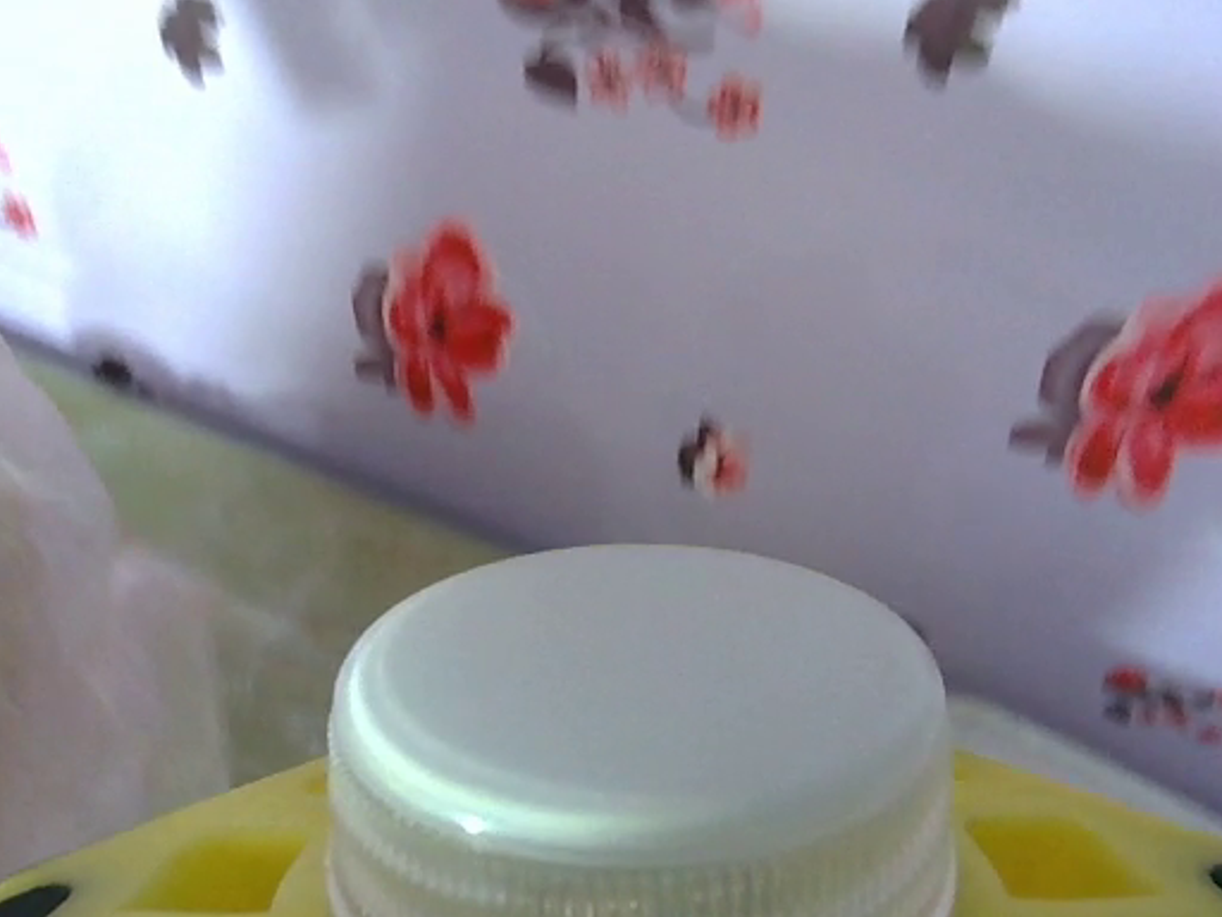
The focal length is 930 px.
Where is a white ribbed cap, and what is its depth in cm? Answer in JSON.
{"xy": [640, 755], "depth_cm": 6.4}
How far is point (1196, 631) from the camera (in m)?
0.445
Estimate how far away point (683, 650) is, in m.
0.077
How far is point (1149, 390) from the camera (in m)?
0.387
